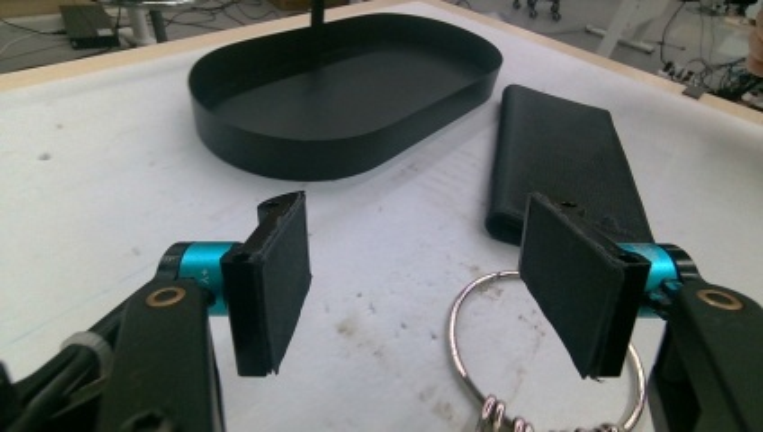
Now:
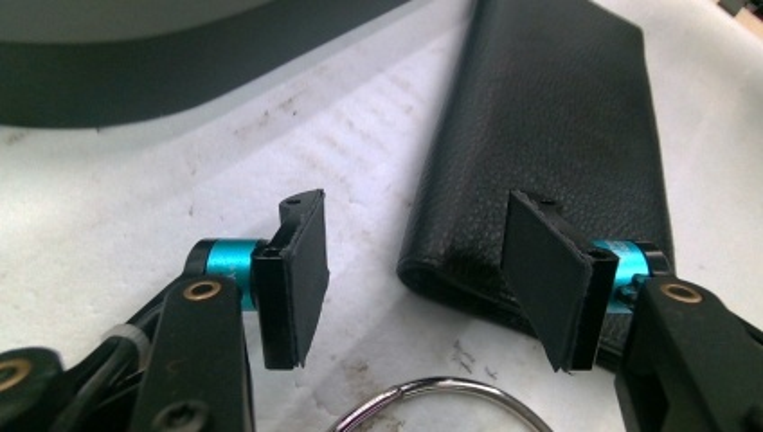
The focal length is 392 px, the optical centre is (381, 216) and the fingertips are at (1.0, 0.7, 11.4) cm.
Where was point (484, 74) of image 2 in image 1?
[513, 140]
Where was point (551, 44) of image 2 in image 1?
[549, 123]
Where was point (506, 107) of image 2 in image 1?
[528, 153]
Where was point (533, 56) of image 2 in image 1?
[539, 130]
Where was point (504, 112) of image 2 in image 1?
[527, 155]
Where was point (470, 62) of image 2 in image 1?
[504, 136]
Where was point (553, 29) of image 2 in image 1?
[548, 117]
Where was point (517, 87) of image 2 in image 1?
[532, 146]
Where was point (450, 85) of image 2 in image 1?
[495, 152]
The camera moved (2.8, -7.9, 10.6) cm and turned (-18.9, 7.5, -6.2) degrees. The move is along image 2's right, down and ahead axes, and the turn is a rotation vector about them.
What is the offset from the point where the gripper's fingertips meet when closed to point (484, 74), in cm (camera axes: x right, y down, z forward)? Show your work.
Same point in image 1: (513, 140)
Lens distortion: small
Corrected for the turn = (513, 140) rotated by (18.9, -7.5, 6.2) degrees = (485, 11)
Parallax in y = 11 - 74 = -63 px
Pixels from centre = 11 - 216 = -205 px
Depth = (focal length * move down - pixels from centre * move ahead) / parallax = (392 * (-7.9) - (-205) * 10.6) / (-63) = (-3096.8 - (-2173)) / (-63) = -923.8 / (-63) = 14.7 cm
Right of the camera = (x - centre x) * depth / focal length = (484 - 381) * 14.7 / 392 = 3.9 cm
Down from the camera = (y - centre y) * depth / focal length = (74 - 216) * 14.7 / 392 = -5.3 cm
From the fingertips = (right, down, depth) - fingertips = (3.9, -5.3, 14.7) - (1.0, 0.7, 11.4) = (2.9, -6.0, 3.3) cm
Between the fingers? no
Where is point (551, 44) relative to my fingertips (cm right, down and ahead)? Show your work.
Same point in image 1: (549, 123)
Lens distortion: small
Corrected for the turn = (549, 123) rotated by (18.9, -7.5, 6.2) degrees = (526, -3)
Parallax in y = -3 - 44 = -47 px
Pixels from centre = -3 - 216 = -219 px
Depth = (focal length * move down - pixels from centre * move ahead) / parallax = (392 * (-7.9) - (-219) * 10.6) / (-47) = (-3096.8 - (-2321.4)) / (-47) = -775.4 / (-47) = 16.5 cm
Right of the camera ≈ 7.3 cm
Down from the camera ≈ -7.4 cm
From the fingertips = (right, down, depth) - fingertips = (7.3, -7.4, 16.5) - (1.0, 0.7, 11.4) = (6.3, -8.1, 5.1) cm
Between the fingers? no
